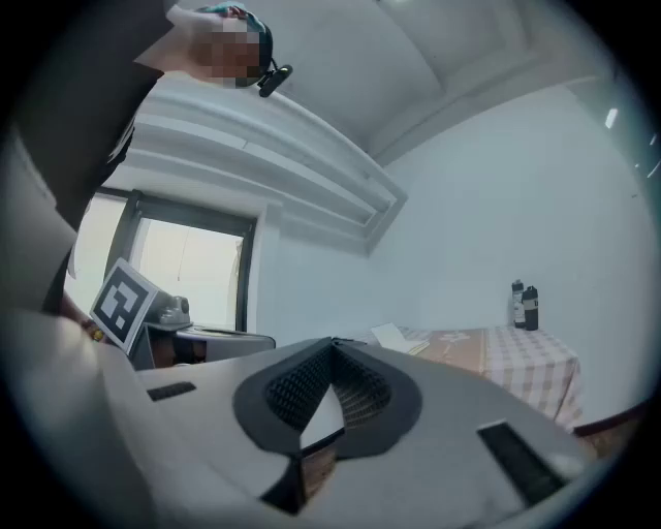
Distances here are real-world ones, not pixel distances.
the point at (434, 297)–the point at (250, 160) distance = 1.565 meters
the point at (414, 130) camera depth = 1.355 meters
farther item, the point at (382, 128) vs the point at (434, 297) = The point at (382, 128)
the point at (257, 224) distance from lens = 1.003 meters
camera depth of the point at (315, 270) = 1.113 meters
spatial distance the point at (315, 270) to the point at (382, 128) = 2.224 meters
